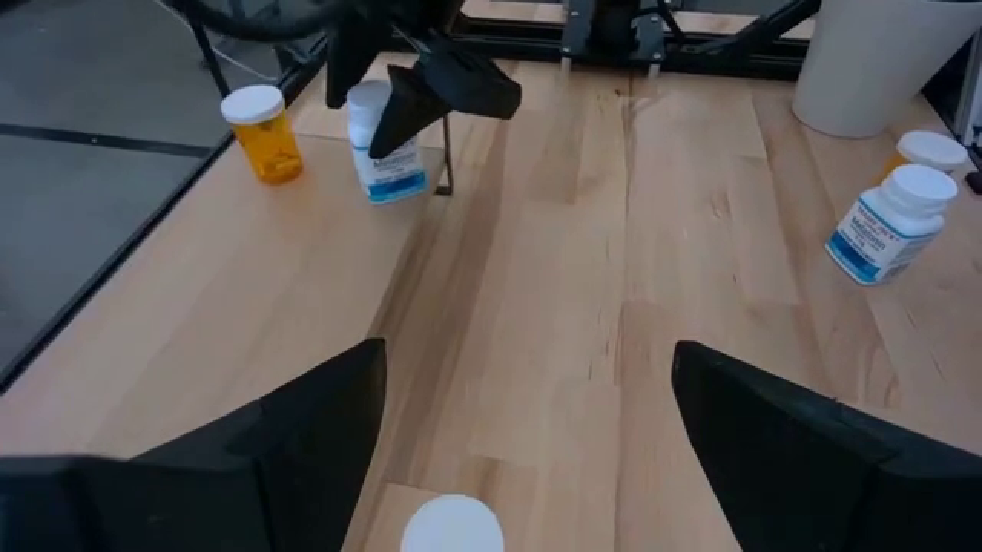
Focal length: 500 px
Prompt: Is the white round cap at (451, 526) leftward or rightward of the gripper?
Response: left

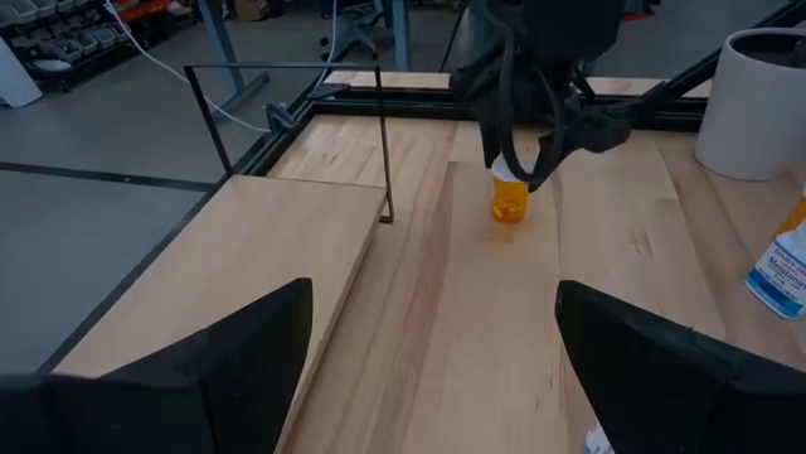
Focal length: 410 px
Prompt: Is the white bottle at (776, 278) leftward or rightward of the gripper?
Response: right

